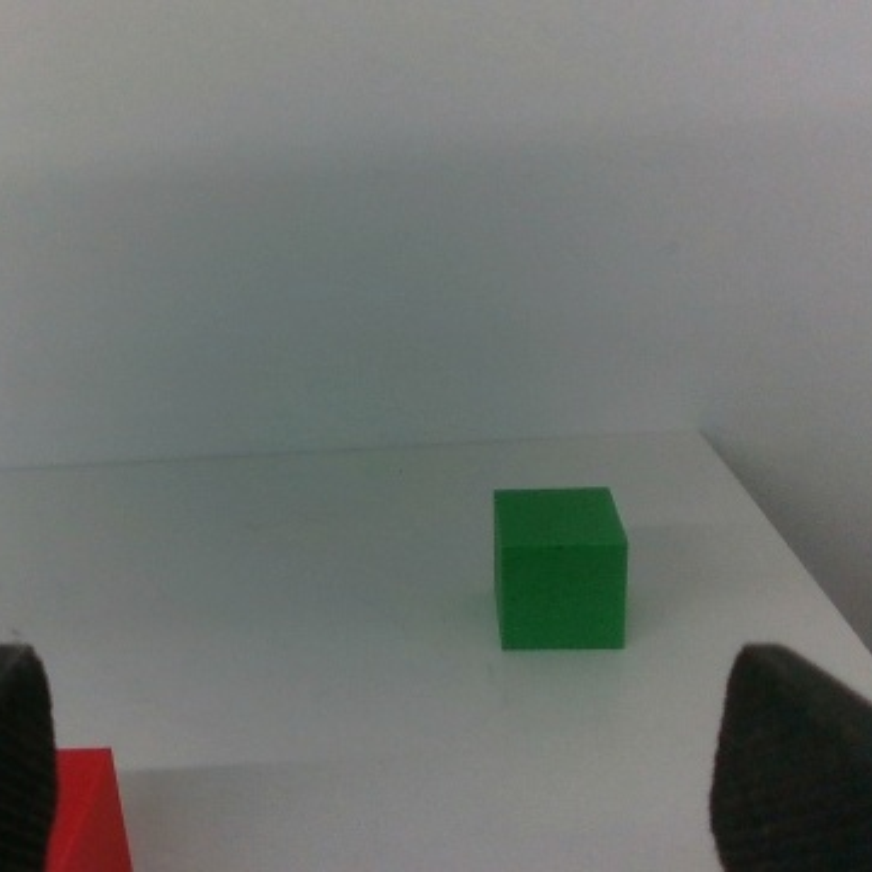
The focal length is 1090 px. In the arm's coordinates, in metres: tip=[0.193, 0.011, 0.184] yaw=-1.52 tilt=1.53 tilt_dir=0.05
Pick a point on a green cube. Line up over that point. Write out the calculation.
Green cube: at (560, 543)
Going straight down, the gripper lands: below the image
Offset right in the image ≈ 0.080 m
Offset up in the image ≈ 0.289 m
Image right, in the arm's axes = (cos(yaw), sin(yaw)) = (cos(-1.52), sin(-1.52)) = (0.051, -0.999)
Image up, in the arm's axes = (-sin(yaw), cos(yaw)) = (0.999, 0.051)
Move = offset right · image right + offset up · image up = 0.080 · (0.051, -0.999) + 0.289 · (0.999, 0.051) = (0.293, -0.065) m
New position = tip + move = (0.193, 0.011) + (0.293, -0.065) = (0.486, -0.054) m
Length of the move = √(0.293² + (-0.065)²) = 0.300 m
Lined up before moving (within 0.02 m)? 0.300 ≥ 0.02, so no
